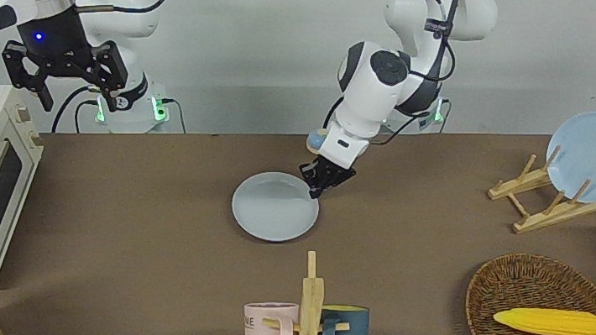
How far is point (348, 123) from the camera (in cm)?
91.9
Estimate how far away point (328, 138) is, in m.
0.932
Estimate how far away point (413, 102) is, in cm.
95.4
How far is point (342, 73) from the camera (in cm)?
94.1
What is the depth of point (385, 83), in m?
0.846
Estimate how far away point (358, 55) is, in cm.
91.9
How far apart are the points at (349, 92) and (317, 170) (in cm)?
18.9
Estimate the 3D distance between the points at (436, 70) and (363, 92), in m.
0.174
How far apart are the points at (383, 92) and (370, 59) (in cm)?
6.0
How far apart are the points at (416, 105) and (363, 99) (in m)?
0.141
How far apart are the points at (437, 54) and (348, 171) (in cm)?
28.4
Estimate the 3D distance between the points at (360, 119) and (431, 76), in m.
0.165
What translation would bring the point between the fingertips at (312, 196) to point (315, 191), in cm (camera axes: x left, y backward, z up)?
-0.4, 2.7, 0.7
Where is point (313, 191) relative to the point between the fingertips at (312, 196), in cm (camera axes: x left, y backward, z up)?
0.0, 2.9, 0.9
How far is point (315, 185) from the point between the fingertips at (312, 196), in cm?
4.8
